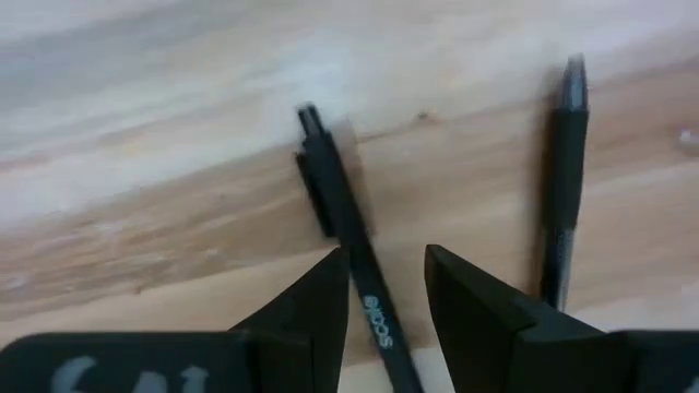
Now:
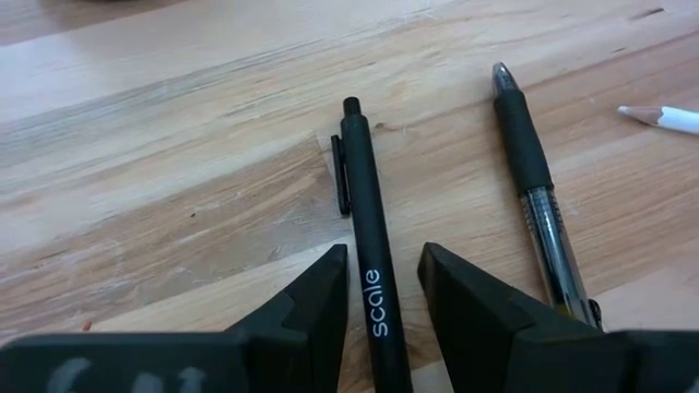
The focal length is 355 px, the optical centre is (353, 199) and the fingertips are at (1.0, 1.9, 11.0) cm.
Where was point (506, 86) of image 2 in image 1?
[573, 99]
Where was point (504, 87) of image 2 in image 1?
[570, 101]
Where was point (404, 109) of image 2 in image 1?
[453, 99]
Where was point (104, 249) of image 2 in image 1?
[138, 222]
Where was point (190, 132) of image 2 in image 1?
[205, 97]
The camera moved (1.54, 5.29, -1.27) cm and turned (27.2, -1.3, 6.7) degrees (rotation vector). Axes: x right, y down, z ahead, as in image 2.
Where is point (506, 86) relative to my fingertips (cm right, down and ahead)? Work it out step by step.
Same point in image 1: (573, 99)
Lens distortion: small
Without the rotation = (573, 99) rotated by (-27.2, 1.3, -6.7) degrees = (573, 245)
Shift in y = 245 - 86 = 159 px
Pixels from centre = 245 - 199 = 46 px
Depth = (focal length × move down - pixels from centre × move ahead) / shift = (355 × 5.29 - 46 × (-1.27)) / 159 = (1877.95 - (-58.42)) / 159 = 1936.37 / 159 = 12.2 cm
Right of the camera = (x - centre x) × depth / focal length = (506 - 353) × 12.2 / 355 = 5.3 cm
Down from the camera = (y - centre y) × depth / focal length = (86 - 199) × 12.2 / 355 = -3.9 cm
Offset = (right, down, depth) - fingertips = (5.3, -3.9, 12.2) - (1.0, 1.9, 11.0) = (4.3, -5.8, 1.2) cm
Between the fingers? no
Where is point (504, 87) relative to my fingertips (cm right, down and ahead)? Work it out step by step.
Same point in image 1: (570, 101)
Lens distortion: small
Without the rotation = (570, 101) rotated by (-27.2, 1.3, -6.7) degrees = (571, 247)
Shift in y = 247 - 87 = 160 px
Pixels from centre = 247 - 199 = 48 px
Depth = (focal length × move down - pixels from centre × move ahead) / shift = (355 × 5.29 - 48 × (-1.27)) / 160 = (1877.95 - (-60.96)) / 160 = 1938.91 / 160 = 12.1 cm
Right of the camera = (x - centre x) × depth / focal length = (504 - 353) × 12.1 / 355 = 5.1 cm
Down from the camera = (y - centre y) × depth / focal length = (87 - 199) × 12.1 / 355 = -3.8 cm
Offset = (right, down, depth) - fingertips = (5.1, -3.8, 12.1) - (1.0, 1.9, 11.0) = (4.1, -5.7, 1.1) cm
Between the fingers? no
